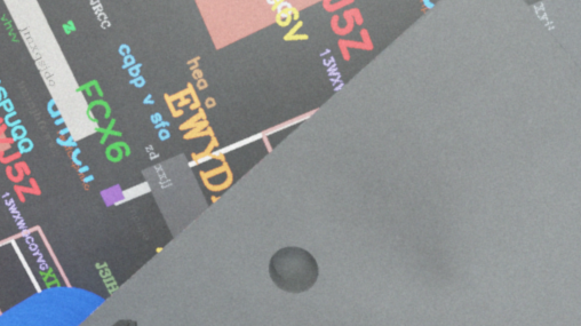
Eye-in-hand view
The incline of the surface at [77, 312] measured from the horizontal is 87 deg.
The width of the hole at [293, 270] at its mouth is 1.7 centimeters.
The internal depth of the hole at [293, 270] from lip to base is 0.8 centimeters.
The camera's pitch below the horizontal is 76 deg.
